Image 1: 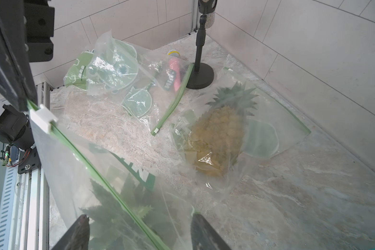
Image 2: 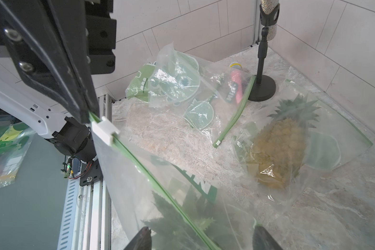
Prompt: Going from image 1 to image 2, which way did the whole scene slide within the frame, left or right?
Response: right

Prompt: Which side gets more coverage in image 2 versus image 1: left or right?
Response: left

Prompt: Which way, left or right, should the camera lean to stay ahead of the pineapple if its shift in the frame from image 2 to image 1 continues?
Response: left

